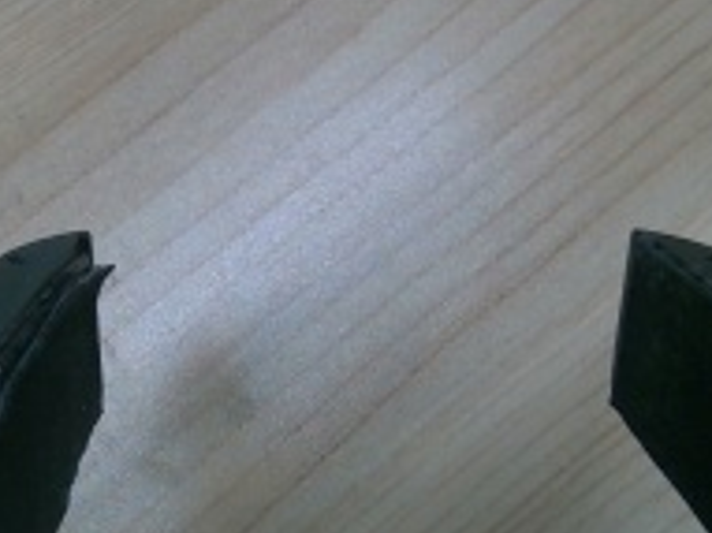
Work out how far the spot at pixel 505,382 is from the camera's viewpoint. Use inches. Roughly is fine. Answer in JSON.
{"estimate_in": 5}

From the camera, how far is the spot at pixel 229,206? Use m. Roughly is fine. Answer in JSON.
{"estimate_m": 0.14}

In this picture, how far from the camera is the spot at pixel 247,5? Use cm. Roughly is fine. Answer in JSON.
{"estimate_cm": 15}

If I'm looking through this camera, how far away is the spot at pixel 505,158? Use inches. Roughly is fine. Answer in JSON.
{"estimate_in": 6}

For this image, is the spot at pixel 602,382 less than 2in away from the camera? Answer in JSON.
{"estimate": false}

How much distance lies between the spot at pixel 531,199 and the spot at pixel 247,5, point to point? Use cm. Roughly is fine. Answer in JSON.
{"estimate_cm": 6}

